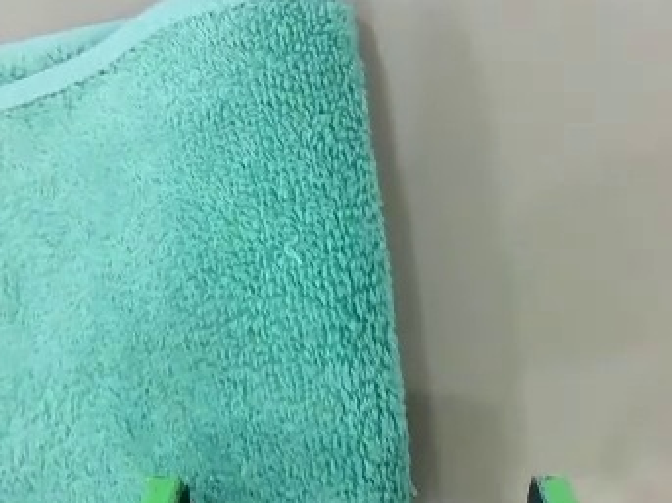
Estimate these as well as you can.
viewer distance to the surface at (620, 145): 150 mm
viewer distance to the surface at (504, 253): 159 mm
viewer distance to the surface at (645, 376): 154 mm
viewer distance to the surface at (598, 229): 153 mm
viewer distance to the surface at (637, 44): 147 mm
